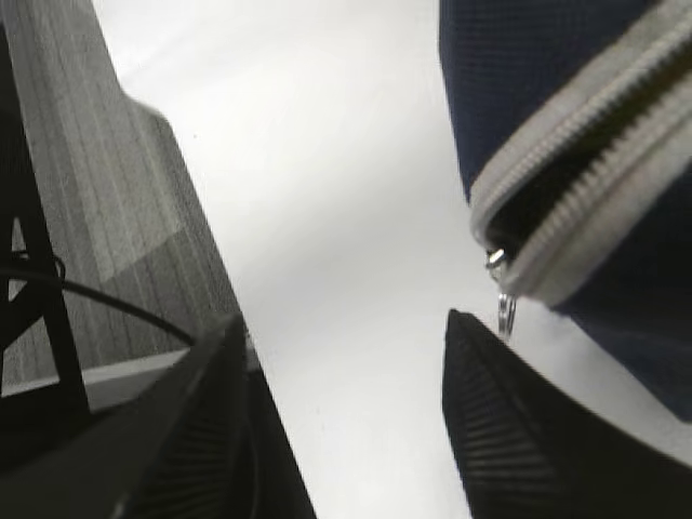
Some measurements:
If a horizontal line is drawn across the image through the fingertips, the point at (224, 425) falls below it.
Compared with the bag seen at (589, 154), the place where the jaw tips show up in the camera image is lower.
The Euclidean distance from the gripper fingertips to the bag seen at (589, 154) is 2.6 in.
